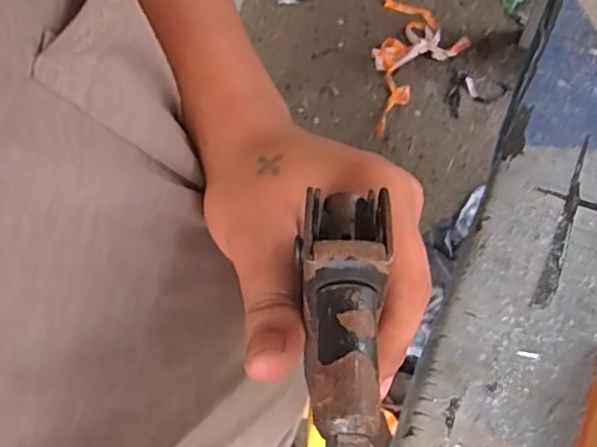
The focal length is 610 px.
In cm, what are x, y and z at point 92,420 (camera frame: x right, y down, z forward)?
(-7.3, 7.1, 22.3)

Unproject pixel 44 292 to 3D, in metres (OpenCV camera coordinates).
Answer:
(-0.081, 0.023, 0.203)

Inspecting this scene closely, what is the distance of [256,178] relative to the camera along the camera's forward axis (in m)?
0.239

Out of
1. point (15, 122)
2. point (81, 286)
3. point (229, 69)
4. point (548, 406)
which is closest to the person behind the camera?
point (15, 122)

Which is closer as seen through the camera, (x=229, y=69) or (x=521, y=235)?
(x=229, y=69)

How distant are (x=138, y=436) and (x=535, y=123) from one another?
1.473 ft

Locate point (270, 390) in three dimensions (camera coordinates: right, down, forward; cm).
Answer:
(-1.4, 8.9, 32.0)

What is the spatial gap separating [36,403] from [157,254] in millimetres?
67

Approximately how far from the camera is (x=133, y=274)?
23.3 cm

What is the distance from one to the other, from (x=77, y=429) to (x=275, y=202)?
0.107 m

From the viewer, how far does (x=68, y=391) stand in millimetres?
212

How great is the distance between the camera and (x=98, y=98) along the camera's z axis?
214 mm

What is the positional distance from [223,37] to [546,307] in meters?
0.357

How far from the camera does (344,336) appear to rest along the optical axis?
16.5cm

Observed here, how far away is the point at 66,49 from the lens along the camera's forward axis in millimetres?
196

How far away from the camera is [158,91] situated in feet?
0.844

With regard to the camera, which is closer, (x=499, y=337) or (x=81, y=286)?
(x=81, y=286)

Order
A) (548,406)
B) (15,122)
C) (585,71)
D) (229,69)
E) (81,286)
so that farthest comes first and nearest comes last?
1. (585,71)
2. (548,406)
3. (229,69)
4. (81,286)
5. (15,122)

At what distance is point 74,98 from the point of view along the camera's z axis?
0.204 metres

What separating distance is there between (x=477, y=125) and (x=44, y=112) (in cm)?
130.9

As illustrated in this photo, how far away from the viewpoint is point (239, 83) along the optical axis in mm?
273

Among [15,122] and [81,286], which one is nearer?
[15,122]

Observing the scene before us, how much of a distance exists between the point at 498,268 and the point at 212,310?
1.038 feet
